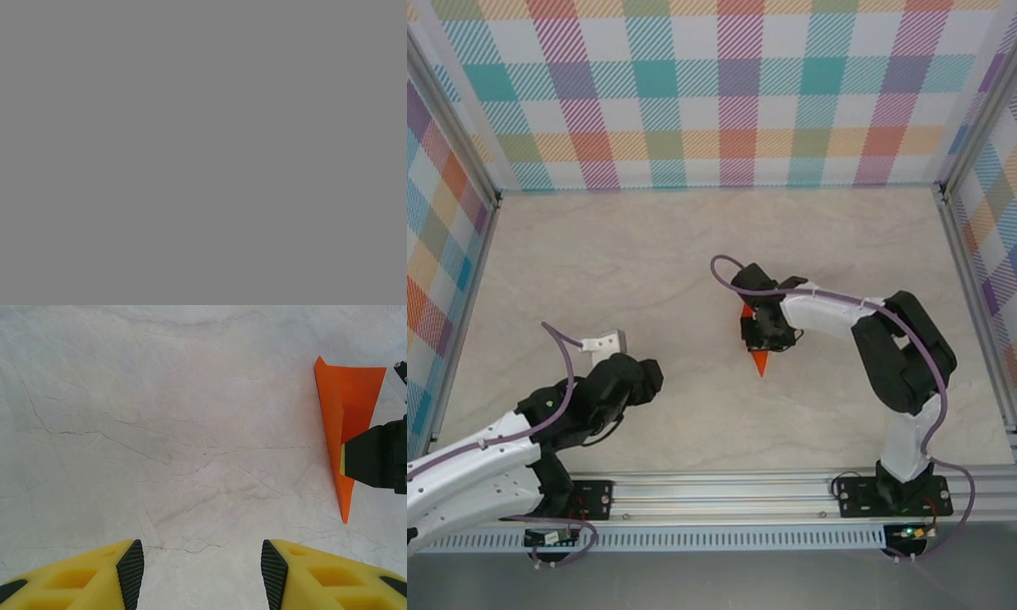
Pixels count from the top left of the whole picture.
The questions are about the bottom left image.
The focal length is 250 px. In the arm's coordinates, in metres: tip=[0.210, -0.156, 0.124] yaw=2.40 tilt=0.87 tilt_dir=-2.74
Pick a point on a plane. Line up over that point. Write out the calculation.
Plane: at (350, 400)
Where the gripper would land: (136, 546)
Gap right in the image ~ 0.247 m
Gap up in the image ~ 0.170 m
Image right, in the arm's axes = (cos(yaw), sin(yaw)) = (cos(2.40), sin(2.40)) = (-0.737, 0.675)
Image up, in the arm's axes = (-sin(yaw), cos(yaw)) = (-0.675, -0.737)
Move = gap right * image right + gap up * image up = 0.247 * (-0.737, 0.675) + 0.170 * (-0.675, -0.737) = (-0.297, 0.041) m
New position = tip + move = (0.210, -0.156) + (-0.297, 0.041) = (-0.087, -0.115) m
Length of the move = sqrt((-0.297)**2 + 0.041**2) = 0.300 m
Lined up already (within 0.02 m)? 0.300 >= 0.02, so no
